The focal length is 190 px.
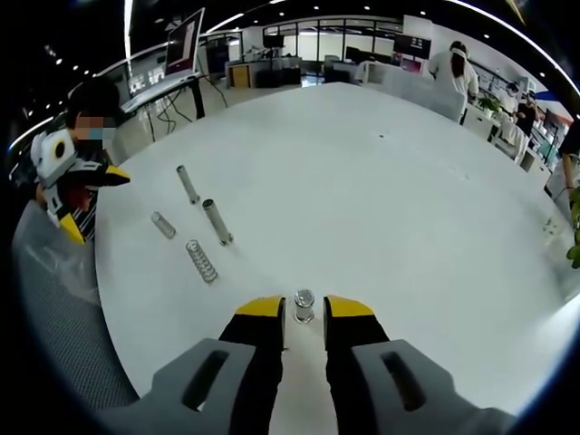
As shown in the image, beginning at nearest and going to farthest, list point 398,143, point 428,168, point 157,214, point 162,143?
point 157,214
point 428,168
point 398,143
point 162,143

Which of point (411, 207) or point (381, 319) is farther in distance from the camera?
point (411, 207)

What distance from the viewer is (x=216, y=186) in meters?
0.268

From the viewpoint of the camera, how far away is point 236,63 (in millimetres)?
3647

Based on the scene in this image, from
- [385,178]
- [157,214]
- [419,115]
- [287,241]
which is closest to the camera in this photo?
[287,241]

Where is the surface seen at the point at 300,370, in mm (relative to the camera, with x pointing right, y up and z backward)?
(3, -123, -115)

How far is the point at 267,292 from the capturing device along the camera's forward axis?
0.163 metres

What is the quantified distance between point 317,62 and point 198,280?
558.6 cm

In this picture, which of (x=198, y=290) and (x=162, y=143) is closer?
(x=198, y=290)

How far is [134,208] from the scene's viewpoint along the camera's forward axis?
24.3 centimetres

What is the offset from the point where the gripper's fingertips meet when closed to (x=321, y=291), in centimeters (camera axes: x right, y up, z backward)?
(1.8, -0.7, -3.8)

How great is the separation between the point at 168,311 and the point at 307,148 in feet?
1.077

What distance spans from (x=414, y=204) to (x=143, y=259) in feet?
1.217

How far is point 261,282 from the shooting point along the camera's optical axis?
17.0 centimetres

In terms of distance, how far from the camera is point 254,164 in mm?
304

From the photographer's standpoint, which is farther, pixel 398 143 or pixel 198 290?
pixel 398 143

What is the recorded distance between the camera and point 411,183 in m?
0.267

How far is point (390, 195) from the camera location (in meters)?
0.248

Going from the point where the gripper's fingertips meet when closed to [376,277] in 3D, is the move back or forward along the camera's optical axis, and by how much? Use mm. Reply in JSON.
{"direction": "forward", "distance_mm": 43}

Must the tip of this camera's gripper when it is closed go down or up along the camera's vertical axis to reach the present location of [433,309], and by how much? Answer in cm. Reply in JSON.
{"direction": "down", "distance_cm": 3.2}

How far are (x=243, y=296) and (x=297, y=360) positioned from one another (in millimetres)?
75

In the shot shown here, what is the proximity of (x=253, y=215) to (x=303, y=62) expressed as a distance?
5.514 meters

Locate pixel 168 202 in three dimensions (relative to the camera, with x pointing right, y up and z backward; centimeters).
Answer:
(-19.9, 1.9, -24.9)

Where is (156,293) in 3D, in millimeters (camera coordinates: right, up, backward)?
(-152, -85, -154)

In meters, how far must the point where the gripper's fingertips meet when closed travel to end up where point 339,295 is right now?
0.049

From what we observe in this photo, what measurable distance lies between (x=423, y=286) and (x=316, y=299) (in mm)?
112

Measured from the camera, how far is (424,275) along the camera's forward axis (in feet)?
0.537
